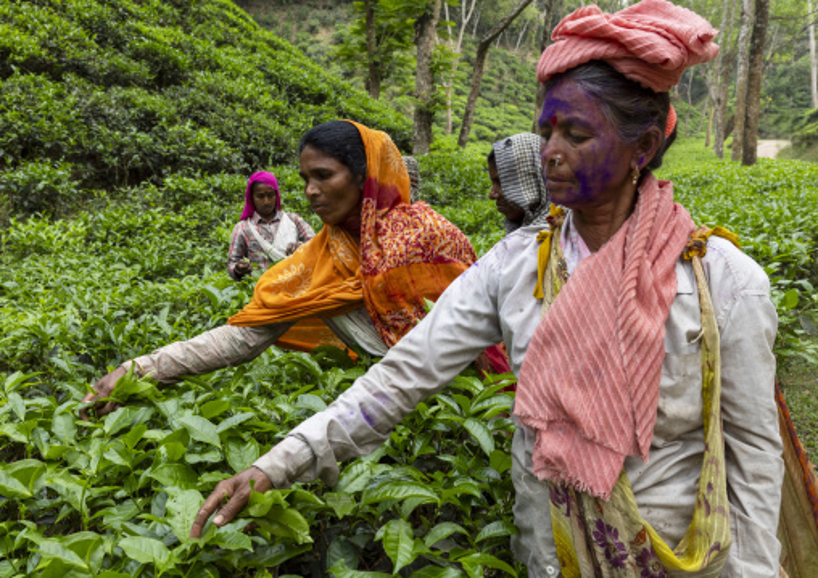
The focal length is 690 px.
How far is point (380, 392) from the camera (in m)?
1.245
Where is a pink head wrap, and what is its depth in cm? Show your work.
Location: (250, 192)
Endpoints: (242, 219), (272, 174)
Span in the image = √((272 - 242)² + (219 - 174)²) = 54 px
True span ≈ 28.7 cm
Distance from the camera = focal length · true span / span in the image = 690 · 28.7 / 54 = 366.7 cm
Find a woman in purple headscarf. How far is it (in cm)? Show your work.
Location: (264, 229)
Endpoints: (248, 274), (277, 181)
Span in the image = √((277 - 248)² + (274 - 181)²) = 97 px
True span ≈ 51.2 cm
Distance from the camera = focal length · true span / span in the image = 690 · 51.2 / 97 = 364.2 cm
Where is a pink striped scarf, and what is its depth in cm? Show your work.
Location: (606, 351)
Endpoints: (561, 480), (664, 181)
Span in the image = √((664 - 561)² + (480 - 181)²) = 316 px
True span ≈ 51.4 cm
Distance from the camera = focal length · true span / span in the image = 690 · 51.4 / 316 = 112.2 cm
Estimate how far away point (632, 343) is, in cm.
109.6
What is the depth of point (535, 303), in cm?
122.4
